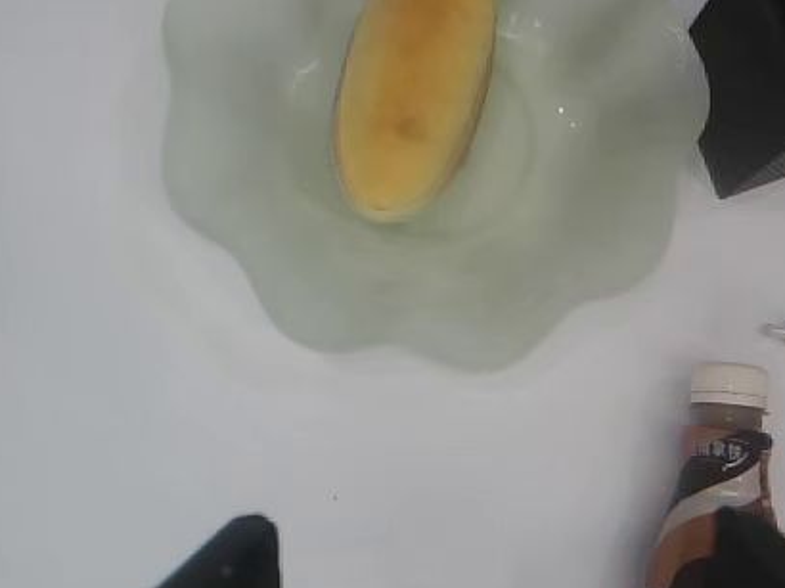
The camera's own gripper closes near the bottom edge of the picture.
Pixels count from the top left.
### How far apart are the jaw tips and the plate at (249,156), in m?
about 0.311 m

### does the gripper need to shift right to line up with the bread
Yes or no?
no

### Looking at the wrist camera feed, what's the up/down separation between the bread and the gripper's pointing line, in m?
0.036 m up

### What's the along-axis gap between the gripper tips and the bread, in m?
about 0.271 m

